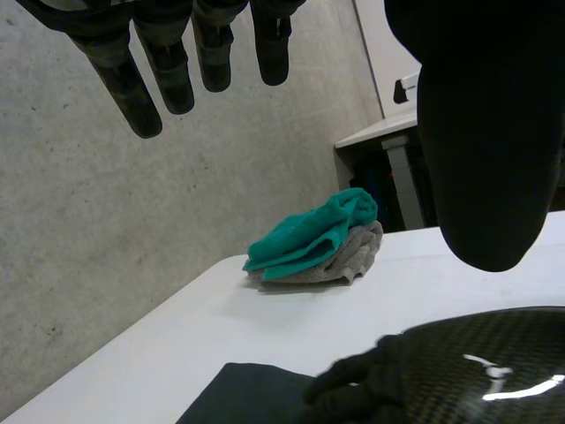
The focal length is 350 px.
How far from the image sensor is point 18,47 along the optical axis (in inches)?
23.86

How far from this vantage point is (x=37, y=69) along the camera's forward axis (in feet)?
2.057

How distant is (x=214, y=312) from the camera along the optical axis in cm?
62.1

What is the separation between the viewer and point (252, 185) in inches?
44.22

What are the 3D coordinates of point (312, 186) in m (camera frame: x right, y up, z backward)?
(0.125, 0.120, -1.473)

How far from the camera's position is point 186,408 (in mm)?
389

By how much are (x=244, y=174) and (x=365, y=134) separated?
2.868ft

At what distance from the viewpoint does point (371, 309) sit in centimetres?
46.3

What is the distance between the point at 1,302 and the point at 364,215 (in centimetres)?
59.4

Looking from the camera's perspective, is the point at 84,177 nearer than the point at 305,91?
Yes

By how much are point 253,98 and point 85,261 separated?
787mm

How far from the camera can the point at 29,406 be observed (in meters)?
0.519

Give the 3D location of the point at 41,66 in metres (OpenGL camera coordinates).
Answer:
(-0.445, 0.274, -0.633)

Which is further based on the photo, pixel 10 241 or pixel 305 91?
pixel 305 91

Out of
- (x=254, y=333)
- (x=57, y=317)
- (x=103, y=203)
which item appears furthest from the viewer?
(x=103, y=203)

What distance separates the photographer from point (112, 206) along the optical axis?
27.84 inches

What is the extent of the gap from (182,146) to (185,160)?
0.037 metres

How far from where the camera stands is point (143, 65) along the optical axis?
820mm

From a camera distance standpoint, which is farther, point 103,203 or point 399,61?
point 399,61

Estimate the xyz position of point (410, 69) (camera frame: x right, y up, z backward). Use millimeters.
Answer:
(802, 923, -2182)

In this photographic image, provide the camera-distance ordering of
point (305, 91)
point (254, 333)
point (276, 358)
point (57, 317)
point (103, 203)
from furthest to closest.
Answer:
point (305, 91) → point (103, 203) → point (57, 317) → point (254, 333) → point (276, 358)

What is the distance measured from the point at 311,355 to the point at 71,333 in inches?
17.80

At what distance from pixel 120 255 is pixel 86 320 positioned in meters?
0.136
